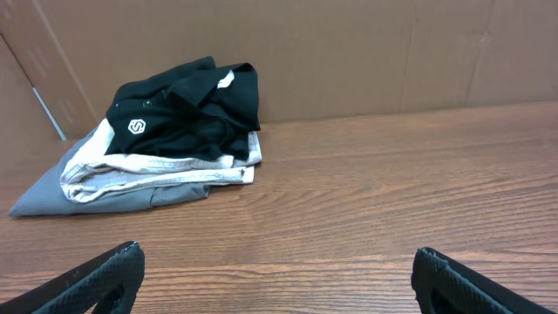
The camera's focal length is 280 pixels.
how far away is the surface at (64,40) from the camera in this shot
54.0 cm
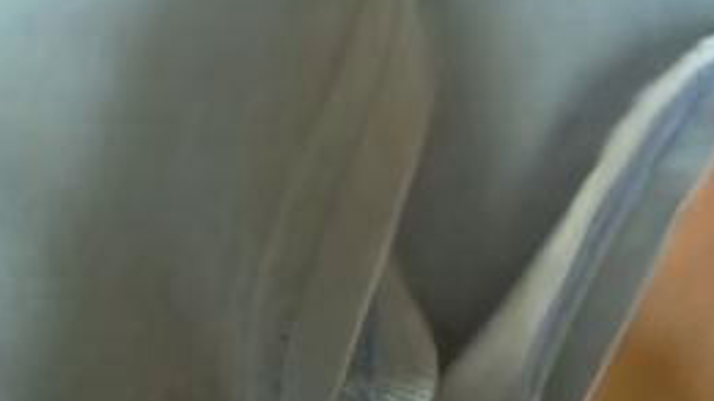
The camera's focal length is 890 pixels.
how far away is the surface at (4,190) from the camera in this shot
25.9 cm
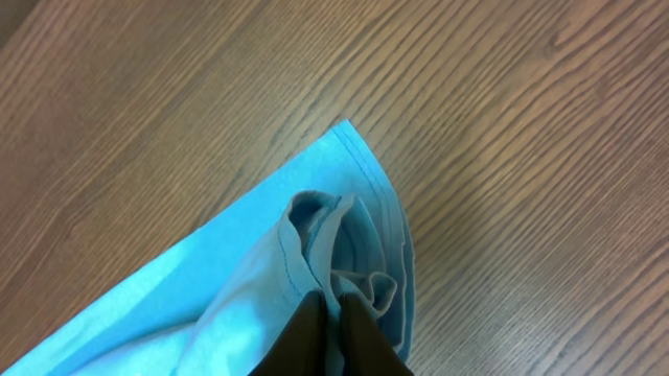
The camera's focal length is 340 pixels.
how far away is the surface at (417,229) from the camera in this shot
27.6 cm
